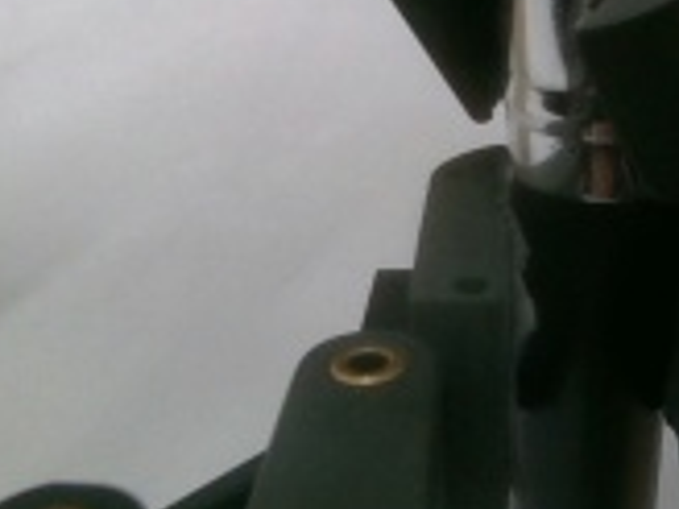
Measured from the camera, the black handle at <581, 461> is 9.0 cm away.
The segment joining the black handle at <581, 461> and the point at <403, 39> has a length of 27.4 cm.
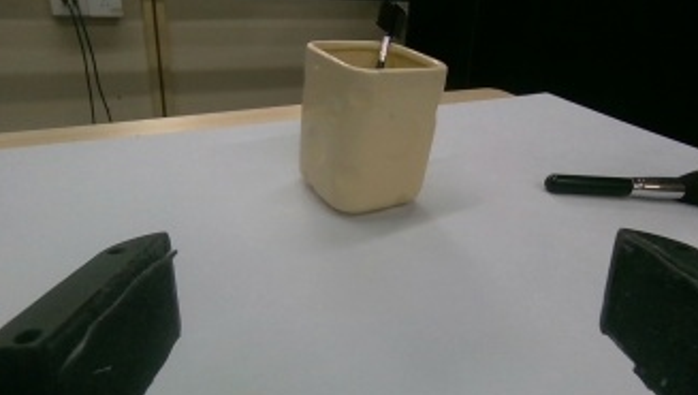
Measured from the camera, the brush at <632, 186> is 41.9 cm away.
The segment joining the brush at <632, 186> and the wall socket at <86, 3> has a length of 135.6 cm.
